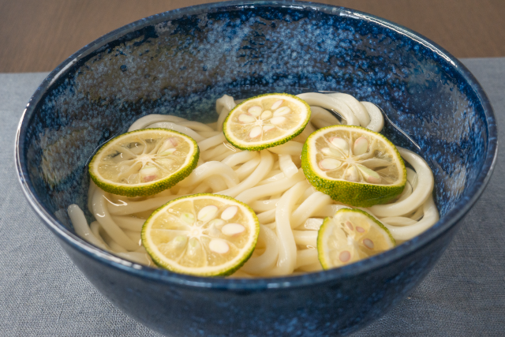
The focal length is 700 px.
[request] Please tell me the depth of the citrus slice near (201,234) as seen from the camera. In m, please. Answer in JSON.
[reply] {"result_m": 0.239}
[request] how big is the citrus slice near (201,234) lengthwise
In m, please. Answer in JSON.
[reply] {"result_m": 0.040}
